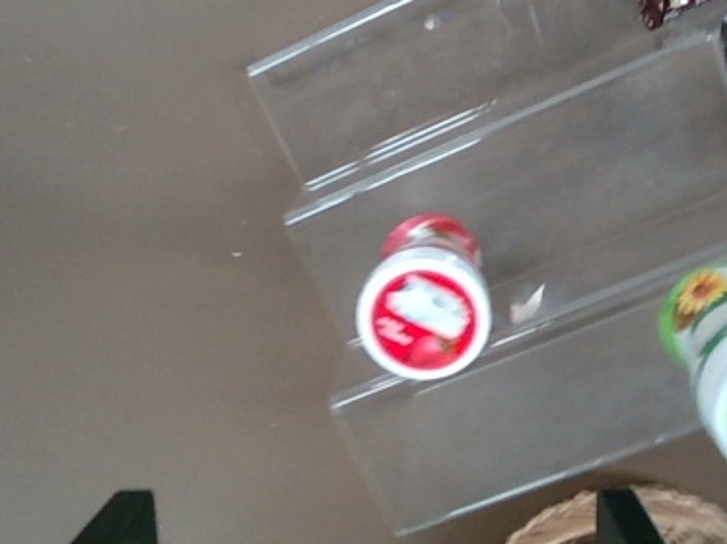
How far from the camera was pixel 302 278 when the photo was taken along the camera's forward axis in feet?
1.63

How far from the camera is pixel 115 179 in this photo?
1.611ft

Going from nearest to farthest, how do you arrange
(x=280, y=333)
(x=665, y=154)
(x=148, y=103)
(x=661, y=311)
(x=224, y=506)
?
(x=661, y=311) < (x=665, y=154) < (x=148, y=103) < (x=280, y=333) < (x=224, y=506)

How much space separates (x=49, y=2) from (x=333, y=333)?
0.883 ft

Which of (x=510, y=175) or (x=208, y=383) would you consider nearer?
(x=510, y=175)

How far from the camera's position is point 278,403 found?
526mm

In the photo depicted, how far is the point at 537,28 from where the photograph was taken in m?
0.43

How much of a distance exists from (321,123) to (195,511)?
0.30 metres

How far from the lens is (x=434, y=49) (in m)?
0.44

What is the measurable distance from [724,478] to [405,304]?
327 millimetres

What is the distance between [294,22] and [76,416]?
0.31 m

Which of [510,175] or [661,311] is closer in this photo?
[661,311]

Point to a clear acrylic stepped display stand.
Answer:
(574, 179)

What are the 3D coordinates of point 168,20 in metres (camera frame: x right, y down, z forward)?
(-0.117, -0.152, 0.456)

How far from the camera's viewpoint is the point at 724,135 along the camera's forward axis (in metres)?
0.43

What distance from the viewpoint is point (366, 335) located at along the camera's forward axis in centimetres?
31.7

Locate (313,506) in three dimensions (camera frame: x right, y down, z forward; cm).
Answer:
(-3.4, 16.7, 54.8)

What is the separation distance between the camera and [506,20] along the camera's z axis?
43.0 cm
